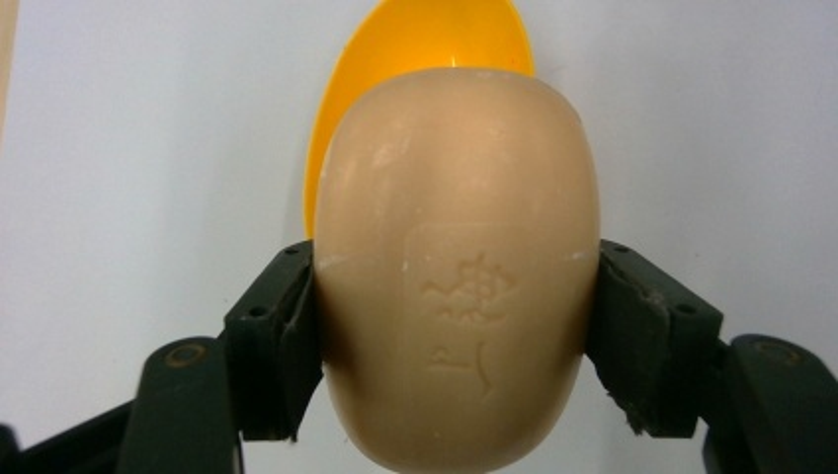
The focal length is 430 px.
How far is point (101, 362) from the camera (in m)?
0.235
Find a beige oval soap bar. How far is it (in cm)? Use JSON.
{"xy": [457, 220], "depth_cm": 7.2}
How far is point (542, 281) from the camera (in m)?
0.076
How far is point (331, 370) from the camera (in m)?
0.089
